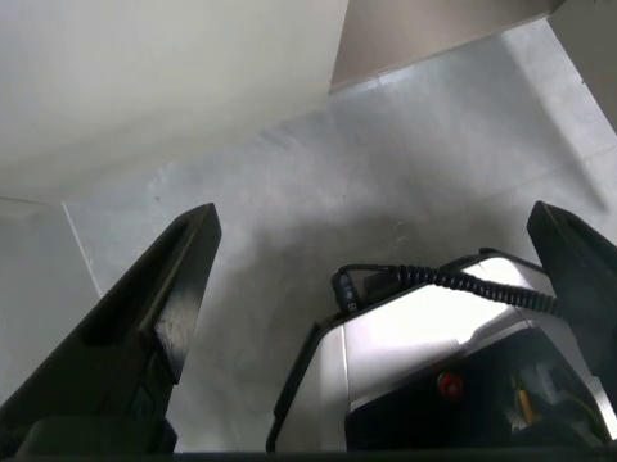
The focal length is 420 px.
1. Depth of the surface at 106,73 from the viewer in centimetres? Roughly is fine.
32 centimeters.
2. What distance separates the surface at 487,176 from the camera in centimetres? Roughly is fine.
That's 74 centimeters.
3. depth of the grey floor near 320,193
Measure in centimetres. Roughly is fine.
Roughly 73 centimeters from the viewpoint.
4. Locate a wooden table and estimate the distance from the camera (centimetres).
This image doesn't seem to have a wooden table in it.
